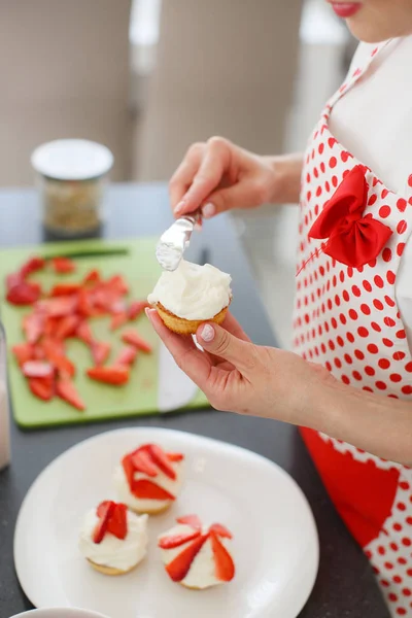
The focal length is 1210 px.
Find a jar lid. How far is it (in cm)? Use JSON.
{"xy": [72, 160], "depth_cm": 150.0}
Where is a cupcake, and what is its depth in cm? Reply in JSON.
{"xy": [192, 297], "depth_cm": 104.3}
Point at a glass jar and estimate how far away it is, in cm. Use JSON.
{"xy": [72, 185], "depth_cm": 145.2}
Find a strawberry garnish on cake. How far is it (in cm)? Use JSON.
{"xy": [194, 548], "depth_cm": 105.6}
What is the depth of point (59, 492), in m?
1.122
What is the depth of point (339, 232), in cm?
102.9
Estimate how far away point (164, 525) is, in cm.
110.7
